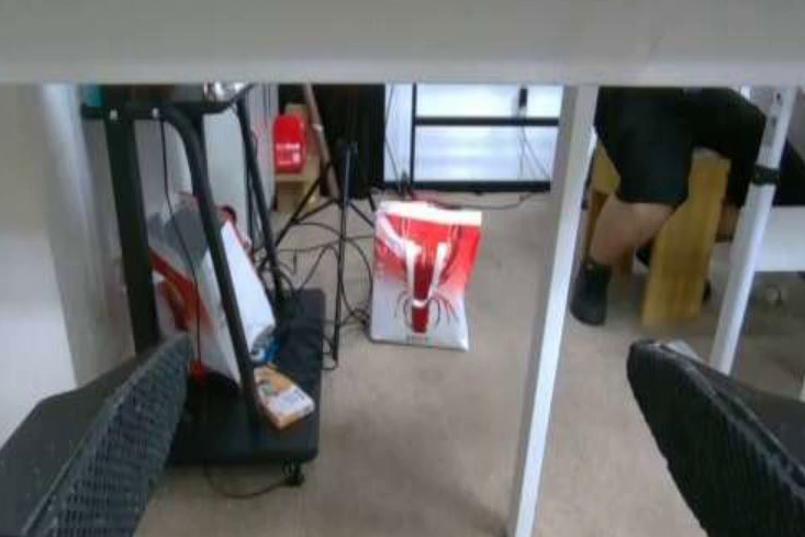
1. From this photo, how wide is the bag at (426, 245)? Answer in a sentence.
Measured across, the bag at (426, 245) comes to 0.9 feet.
